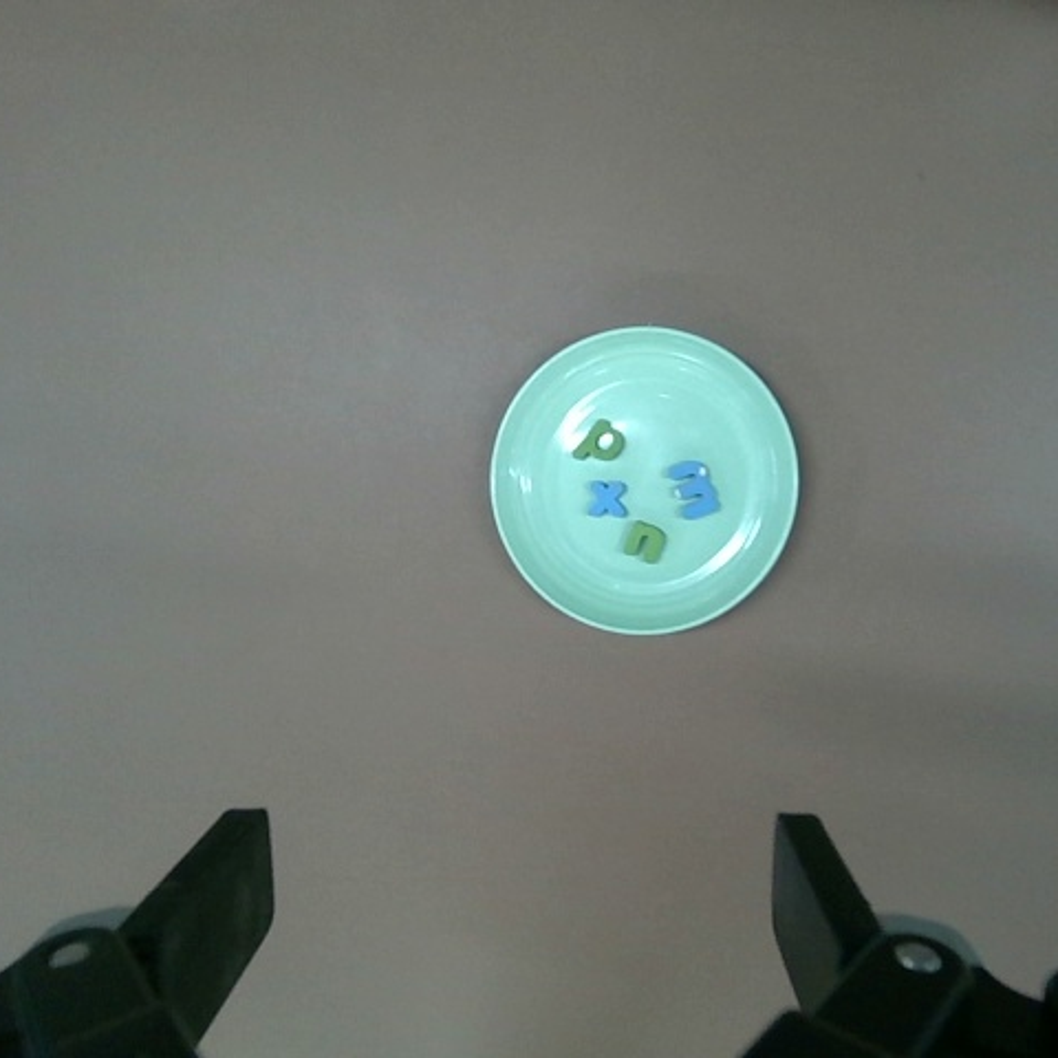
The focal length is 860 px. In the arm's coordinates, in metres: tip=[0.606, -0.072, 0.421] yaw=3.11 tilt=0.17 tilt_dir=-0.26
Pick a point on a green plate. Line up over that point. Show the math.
Green plate: at (633, 600)
Going straight down, the gripper lands at: (664, 598)
Error right in the image ≈ -0.021 m
Error up in the image ≈ -0.002 m
Image right, in the arm's axes = (cos(yaw), sin(yaw)) = (cos(3.11), sin(3.11)) = (-1.000, 0.032)
Image up, in the arm's axes = (-sin(yaw), cos(yaw)) = (-0.032, -1.000)
Move = error right × image right + error up × image up = -0.021 × (-1.000, 0.032) + (-0.002) × (-0.032, -1.000) = (0.021, 0.001) m
New position = tip + move = (0.606, -0.072) + (0.021, 0.001) = (0.627, -0.071) m
Length of the move = √(0.021² + 0.001²) = 0.021 m
Already lined up (within 0.02 m)? 0.021 ≥ 0.02, so no
